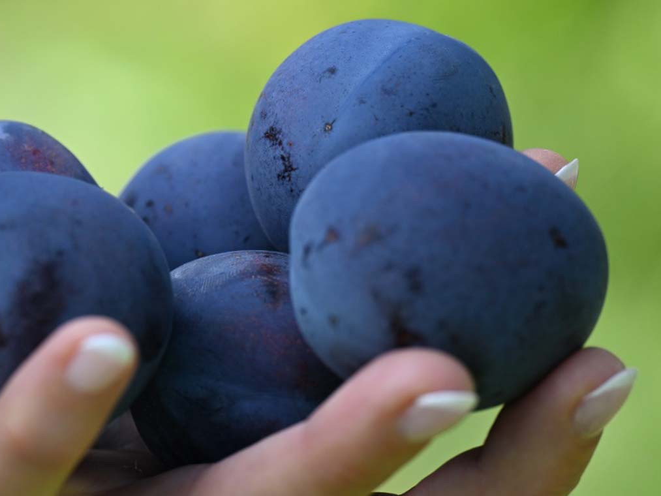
How long do you think the plum located at (446, 260) is (centimetres)?
=> 4.0cm
Can you tell how far the plum located at (446, 260) is from the camera (centimetres)?
=> 20.3cm
